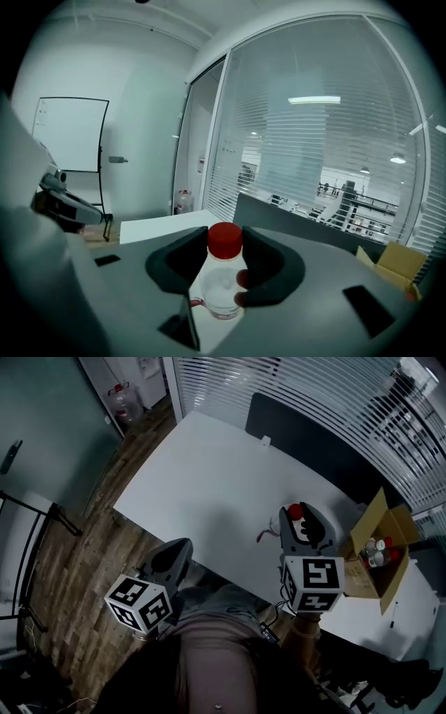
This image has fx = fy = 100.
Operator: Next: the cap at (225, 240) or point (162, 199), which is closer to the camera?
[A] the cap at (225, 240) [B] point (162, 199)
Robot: [A] the cap at (225, 240)
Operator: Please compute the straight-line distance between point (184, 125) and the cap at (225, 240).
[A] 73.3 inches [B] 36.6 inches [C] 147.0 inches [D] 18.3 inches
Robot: [A] 73.3 inches
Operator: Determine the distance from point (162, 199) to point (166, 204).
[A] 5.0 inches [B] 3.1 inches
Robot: [A] 5.0 inches
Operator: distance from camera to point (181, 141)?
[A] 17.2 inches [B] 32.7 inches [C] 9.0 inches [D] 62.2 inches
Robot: [D] 62.2 inches
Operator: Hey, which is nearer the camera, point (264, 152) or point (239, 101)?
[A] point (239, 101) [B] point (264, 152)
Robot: [B] point (264, 152)
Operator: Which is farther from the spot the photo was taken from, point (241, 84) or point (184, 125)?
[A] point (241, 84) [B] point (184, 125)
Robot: [B] point (184, 125)
